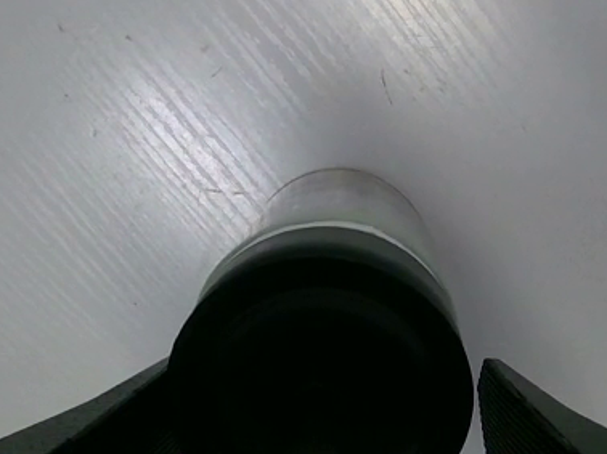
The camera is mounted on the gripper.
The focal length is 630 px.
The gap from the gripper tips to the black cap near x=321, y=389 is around 37 mm.
